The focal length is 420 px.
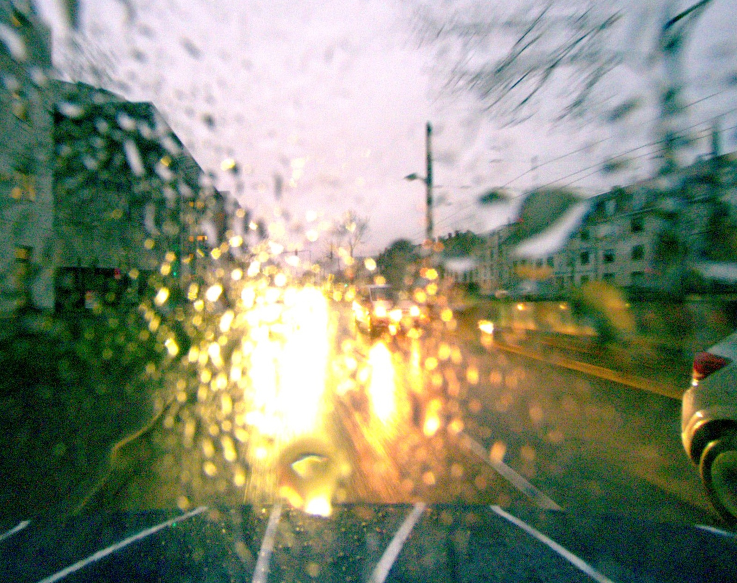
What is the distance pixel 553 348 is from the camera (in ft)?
32.6

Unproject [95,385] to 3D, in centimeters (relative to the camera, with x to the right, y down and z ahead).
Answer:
(-453, 157, 623)

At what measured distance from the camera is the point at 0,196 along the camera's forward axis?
1445cm

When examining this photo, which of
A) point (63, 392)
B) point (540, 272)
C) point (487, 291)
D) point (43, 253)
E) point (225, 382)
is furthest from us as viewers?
point (540, 272)

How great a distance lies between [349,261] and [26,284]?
98.9 ft

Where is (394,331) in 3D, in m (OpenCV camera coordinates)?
(0.73, 1.36, 15.06)

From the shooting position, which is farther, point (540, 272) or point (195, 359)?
point (540, 272)

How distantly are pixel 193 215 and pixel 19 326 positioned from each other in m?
57.1

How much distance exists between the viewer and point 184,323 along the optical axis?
17334mm

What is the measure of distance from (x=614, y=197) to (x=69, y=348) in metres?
61.9

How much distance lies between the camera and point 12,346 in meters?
8.05

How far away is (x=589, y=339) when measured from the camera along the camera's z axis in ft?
30.3

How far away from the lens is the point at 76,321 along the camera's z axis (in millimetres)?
15667

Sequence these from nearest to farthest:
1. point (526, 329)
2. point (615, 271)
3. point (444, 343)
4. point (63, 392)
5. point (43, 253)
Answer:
1. point (63, 392)
2. point (526, 329)
3. point (444, 343)
4. point (43, 253)
5. point (615, 271)

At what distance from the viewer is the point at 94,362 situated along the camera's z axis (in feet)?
24.8

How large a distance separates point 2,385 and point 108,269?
4314 cm

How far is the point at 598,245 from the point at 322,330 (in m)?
53.8

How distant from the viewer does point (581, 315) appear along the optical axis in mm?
9114

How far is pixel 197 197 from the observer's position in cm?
6393

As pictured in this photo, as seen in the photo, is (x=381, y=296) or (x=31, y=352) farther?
(x=381, y=296)

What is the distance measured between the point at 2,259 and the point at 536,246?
71.6m

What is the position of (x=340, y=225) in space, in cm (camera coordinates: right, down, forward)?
(-337, -699, 4514)

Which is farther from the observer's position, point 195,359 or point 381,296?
point 381,296
